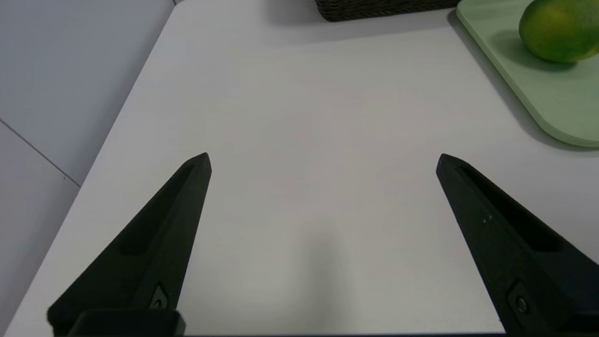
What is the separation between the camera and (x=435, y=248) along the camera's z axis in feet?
0.702

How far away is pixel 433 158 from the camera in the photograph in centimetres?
26.4

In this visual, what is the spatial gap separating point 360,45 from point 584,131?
0.799 feet

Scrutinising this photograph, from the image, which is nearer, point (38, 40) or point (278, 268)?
point (278, 268)

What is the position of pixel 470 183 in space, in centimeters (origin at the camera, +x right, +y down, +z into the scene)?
(5.6, 0.5, 10.0)

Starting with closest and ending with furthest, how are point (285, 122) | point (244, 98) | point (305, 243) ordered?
point (305, 243), point (285, 122), point (244, 98)

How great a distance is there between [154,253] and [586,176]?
0.302m

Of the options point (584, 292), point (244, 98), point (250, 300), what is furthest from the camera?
point (244, 98)

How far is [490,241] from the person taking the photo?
0.287 feet

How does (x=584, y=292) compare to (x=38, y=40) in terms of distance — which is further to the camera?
(x=38, y=40)

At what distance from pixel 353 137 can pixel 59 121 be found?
0.945 feet

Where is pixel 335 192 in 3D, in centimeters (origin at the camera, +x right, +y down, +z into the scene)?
(3.0, 2.0, 25.5)

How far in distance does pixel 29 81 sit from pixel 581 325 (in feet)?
1.251

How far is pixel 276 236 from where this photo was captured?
237 mm

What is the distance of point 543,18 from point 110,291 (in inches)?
15.54

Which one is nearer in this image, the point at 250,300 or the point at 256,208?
the point at 250,300

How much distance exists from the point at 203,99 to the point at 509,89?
32.8 cm

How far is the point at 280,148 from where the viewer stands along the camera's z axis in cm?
29.4

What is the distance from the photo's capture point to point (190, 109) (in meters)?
0.351

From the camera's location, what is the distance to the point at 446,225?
22.4 cm

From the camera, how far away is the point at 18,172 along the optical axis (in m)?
0.256

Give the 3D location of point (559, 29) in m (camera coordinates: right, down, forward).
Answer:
(0.243, -0.129, 0.284)

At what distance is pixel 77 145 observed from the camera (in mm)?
320
